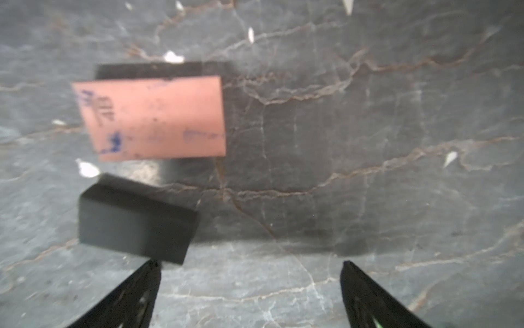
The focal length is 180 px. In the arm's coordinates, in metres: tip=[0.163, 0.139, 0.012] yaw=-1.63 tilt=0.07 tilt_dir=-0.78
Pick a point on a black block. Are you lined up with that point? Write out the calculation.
Black block: pixel (136, 224)
Spot straight below the gripper: (253, 256)
Gap right in the image ≈ -0.050 m
Gap up in the image ≈ 0.032 m
Image right, in the arm's axes = (cos(yaw), sin(yaw)) = (cos(-1.63), sin(-1.63)) = (-0.059, -0.998)
Image up, in the arm's axes = (-sin(yaw), cos(yaw)) = (0.998, -0.059)
Move = gap right × image right + gap up × image up = -0.050 × (-0.059, -0.998) + 0.032 × (0.998, -0.059) = (0.035, 0.048) m
Target = tip + move = (0.163, 0.139) + (0.035, 0.048) = (0.198, 0.187) m
Distance to move = √(0.035² + 0.048²) = 0.059 m
Lined up (within 0.02 m)? 0.059 ≥ 0.02, so no
